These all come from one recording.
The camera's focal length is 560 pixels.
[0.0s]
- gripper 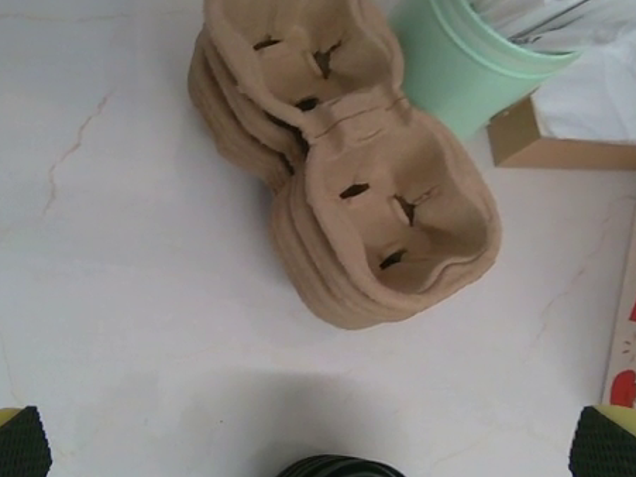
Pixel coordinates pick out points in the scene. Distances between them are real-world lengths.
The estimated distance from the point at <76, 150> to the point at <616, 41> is 12.8 in.
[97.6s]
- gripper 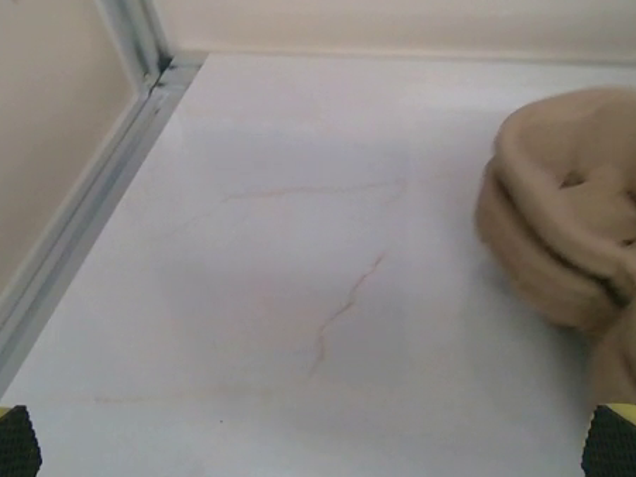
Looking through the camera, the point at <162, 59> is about 22.6 in away.
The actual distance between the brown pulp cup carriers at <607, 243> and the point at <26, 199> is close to 16.4 in.
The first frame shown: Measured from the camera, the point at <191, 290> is 14.2 in away.
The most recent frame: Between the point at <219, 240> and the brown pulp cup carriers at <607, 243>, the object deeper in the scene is the point at <219, 240>.
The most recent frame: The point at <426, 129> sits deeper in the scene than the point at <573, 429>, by 6.0 in.
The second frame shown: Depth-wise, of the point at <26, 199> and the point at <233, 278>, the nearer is the point at <233, 278>.
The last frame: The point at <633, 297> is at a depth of 8.9 in.
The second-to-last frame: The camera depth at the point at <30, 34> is 14.7 in.
